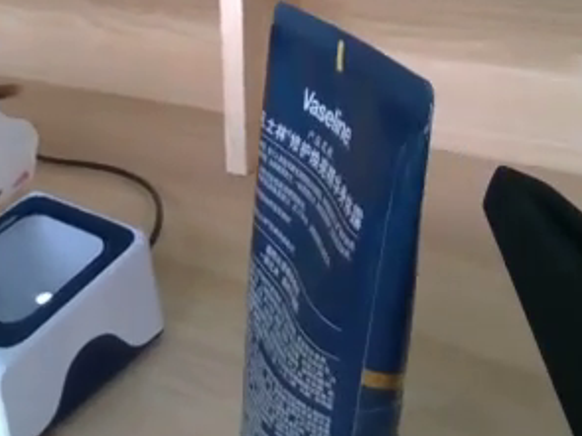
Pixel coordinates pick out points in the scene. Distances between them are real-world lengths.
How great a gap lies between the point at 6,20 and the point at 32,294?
1.621ft

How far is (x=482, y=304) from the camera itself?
366 millimetres

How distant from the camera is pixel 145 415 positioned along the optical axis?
299 millimetres

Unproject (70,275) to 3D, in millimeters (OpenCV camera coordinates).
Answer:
(-104, 27, 291)

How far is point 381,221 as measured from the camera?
0.149m

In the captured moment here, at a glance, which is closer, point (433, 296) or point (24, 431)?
point (24, 431)

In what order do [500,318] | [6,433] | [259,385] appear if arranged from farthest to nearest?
[500,318] > [6,433] > [259,385]

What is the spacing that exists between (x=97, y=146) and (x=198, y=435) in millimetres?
321

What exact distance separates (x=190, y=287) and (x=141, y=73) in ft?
1.023

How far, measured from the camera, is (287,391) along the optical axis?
0.186 metres

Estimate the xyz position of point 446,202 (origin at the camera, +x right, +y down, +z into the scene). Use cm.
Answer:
(10.4, -1.1, 46.0)

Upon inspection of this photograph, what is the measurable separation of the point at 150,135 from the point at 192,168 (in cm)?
7.6

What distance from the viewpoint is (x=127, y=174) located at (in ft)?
1.613

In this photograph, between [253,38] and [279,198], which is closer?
[279,198]

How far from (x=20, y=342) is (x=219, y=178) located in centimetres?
24.7

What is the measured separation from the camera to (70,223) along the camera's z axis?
31.5 cm

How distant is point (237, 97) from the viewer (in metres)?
0.465

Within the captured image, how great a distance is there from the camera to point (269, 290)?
18.7cm

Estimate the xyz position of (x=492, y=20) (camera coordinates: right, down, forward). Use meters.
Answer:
(0.136, -0.136, 0.468)

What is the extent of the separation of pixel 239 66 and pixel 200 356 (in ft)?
0.713

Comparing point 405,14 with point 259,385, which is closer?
point 259,385

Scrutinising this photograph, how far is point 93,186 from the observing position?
19.01 inches

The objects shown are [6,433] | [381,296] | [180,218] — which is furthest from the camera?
[180,218]
